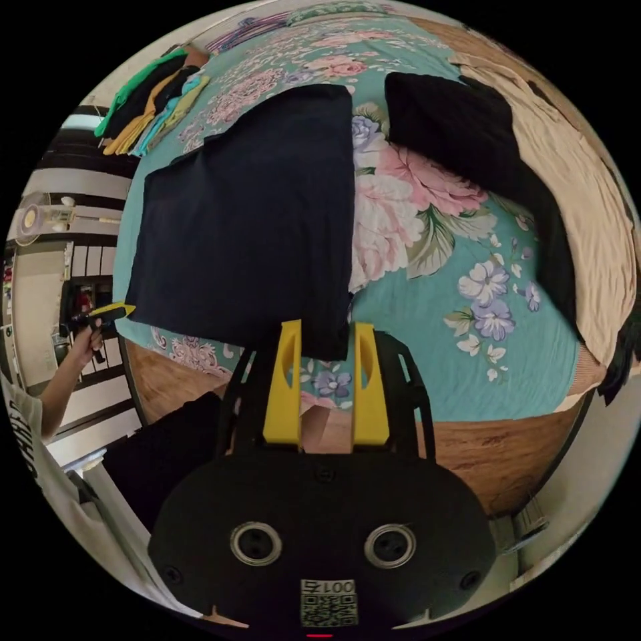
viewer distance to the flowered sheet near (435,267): 6 inches
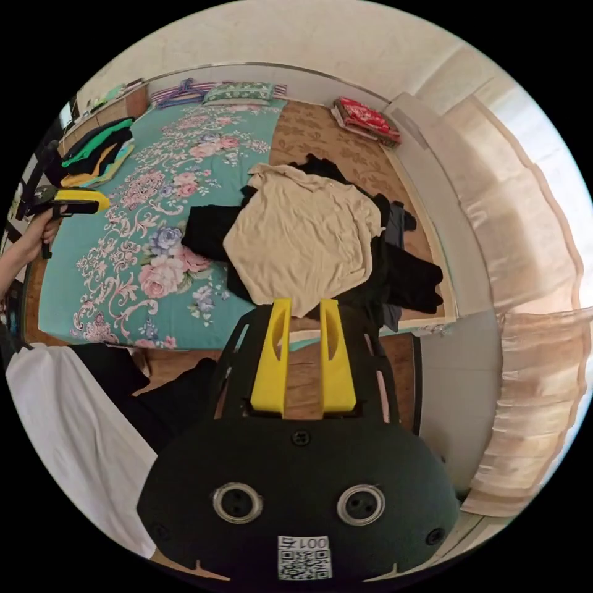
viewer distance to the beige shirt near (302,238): 21 inches
